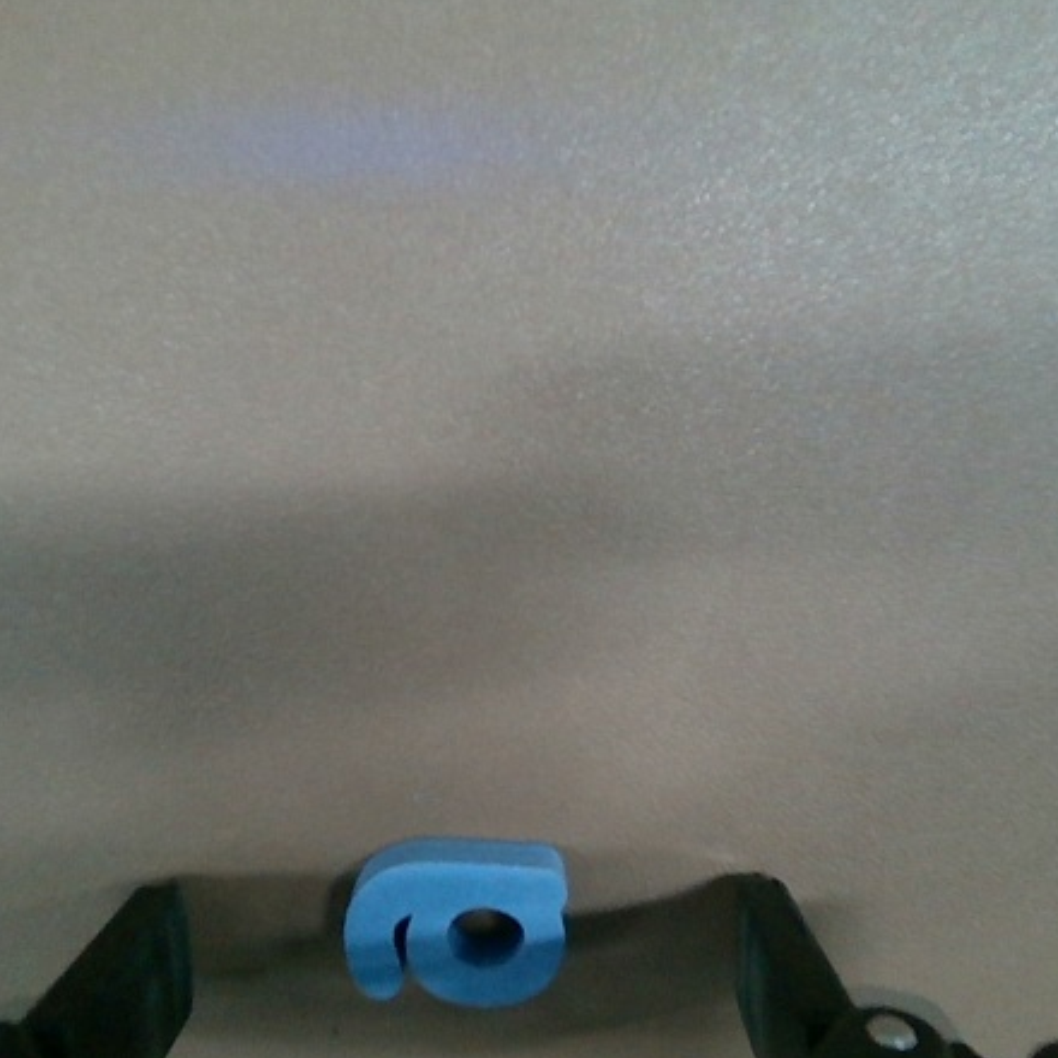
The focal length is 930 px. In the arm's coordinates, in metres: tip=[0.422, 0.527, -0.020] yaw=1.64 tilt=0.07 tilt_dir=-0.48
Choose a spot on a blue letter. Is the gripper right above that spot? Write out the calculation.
Blue letter: at (458, 926)
Going straight down, the gripper lands at: (463, 895)
Error right in the image ≈ 0.001 m
Error up in the image ≈ 0.006 m (measured in the arm's xy plane; from this camera angle, the point appears below the landing spot)
Image right, in the arm's axes = (cos(yaw), sin(yaw)) = (cos(1.64), sin(1.64)) = (-0.069, 0.998)
Image up, in the arm's axes = (-sin(yaw), cos(yaw)) = (-0.998, -0.069)
Move = error right × image right + error up × image up = 0.001 × (-0.069, 0.998) + 0.006 × (-0.998, -0.069) = (-0.006, 0.001) m
Target = tip + move = (0.422, 0.527) + (-0.006, 0.001) = (0.416, 0.528) m
Distance to move = √((-0.006)² + 0.001²) = 0.006 m
Lined up (within 0.02 m)? 0.006 < 0.02, so yes
